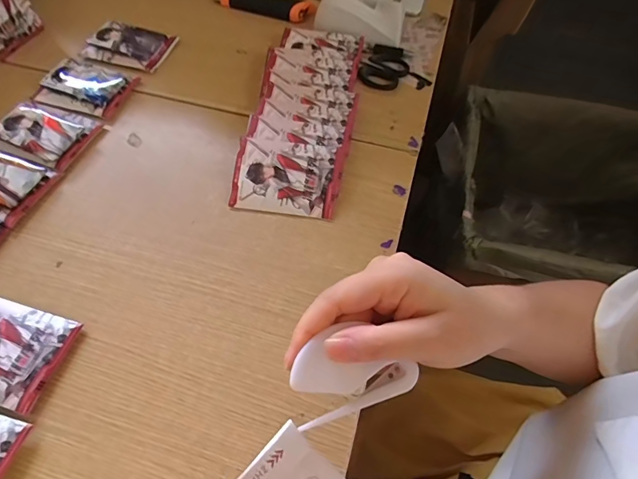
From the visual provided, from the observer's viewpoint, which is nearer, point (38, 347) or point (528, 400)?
point (38, 347)

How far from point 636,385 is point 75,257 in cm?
46.2

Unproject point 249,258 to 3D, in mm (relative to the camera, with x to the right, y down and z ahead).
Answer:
(-64, 17, 374)

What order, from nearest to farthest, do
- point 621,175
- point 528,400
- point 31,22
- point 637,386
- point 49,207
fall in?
point 637,386 < point 49,207 < point 528,400 < point 31,22 < point 621,175

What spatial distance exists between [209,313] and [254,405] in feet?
0.283

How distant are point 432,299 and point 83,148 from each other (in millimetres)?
407

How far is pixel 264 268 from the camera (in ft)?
1.209

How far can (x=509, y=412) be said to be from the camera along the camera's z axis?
458mm

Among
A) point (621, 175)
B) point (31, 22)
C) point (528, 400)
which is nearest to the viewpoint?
point (528, 400)

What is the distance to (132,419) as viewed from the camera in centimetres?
30.4

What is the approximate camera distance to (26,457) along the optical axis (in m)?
0.289

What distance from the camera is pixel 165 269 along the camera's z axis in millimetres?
369

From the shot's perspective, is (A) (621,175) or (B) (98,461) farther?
(A) (621,175)

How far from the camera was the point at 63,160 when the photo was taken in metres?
0.424

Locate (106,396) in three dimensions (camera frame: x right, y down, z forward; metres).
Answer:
(-0.164, 0.121, 0.311)

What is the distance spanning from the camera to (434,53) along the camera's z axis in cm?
54.9

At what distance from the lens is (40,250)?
1.241 feet

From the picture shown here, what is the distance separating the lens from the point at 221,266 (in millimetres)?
370

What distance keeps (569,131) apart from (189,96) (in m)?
0.906

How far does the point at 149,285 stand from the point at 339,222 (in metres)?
0.184

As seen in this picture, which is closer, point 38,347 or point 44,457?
point 44,457

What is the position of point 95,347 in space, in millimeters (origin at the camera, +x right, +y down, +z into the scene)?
(-183, 88, 331)

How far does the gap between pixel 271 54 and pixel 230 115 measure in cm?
9.5
